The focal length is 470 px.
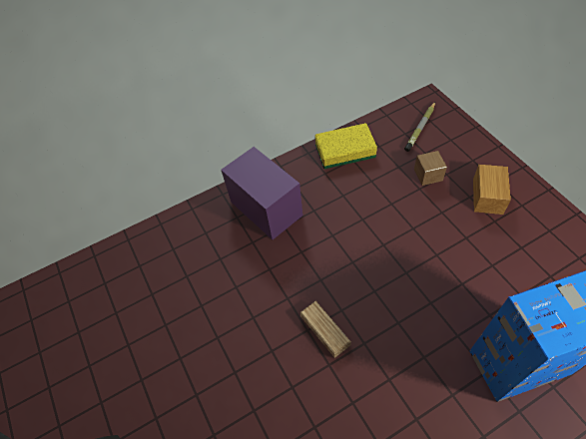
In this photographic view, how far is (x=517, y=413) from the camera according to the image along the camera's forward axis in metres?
0.516

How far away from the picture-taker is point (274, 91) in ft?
7.393

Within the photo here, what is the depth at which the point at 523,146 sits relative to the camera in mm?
1949

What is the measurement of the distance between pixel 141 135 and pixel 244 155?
1.644 m

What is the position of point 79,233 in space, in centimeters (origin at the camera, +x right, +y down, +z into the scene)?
(-84.5, 5.7, 186.7)

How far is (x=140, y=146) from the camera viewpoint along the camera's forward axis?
2.114 metres

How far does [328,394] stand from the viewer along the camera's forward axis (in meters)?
0.543

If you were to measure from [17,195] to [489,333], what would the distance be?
6.749 feet

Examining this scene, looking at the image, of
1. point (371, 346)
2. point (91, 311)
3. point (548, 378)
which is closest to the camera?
point (548, 378)

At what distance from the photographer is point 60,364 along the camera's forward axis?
0.588 meters

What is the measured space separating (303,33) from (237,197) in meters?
2.059

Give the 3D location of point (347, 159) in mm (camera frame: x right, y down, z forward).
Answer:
(85, -93, 726)

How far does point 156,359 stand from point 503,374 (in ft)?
1.315

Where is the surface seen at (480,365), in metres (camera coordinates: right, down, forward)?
(0.216, 0.168, 0.538)

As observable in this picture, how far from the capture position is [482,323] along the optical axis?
1.890 feet

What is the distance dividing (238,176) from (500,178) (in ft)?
1.197

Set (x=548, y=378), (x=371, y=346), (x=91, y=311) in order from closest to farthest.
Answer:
1. (x=548, y=378)
2. (x=371, y=346)
3. (x=91, y=311)

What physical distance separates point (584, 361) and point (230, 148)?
174.9 cm

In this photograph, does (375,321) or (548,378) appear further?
(375,321)

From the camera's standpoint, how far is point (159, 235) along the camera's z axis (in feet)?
2.252

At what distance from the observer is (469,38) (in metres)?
2.367
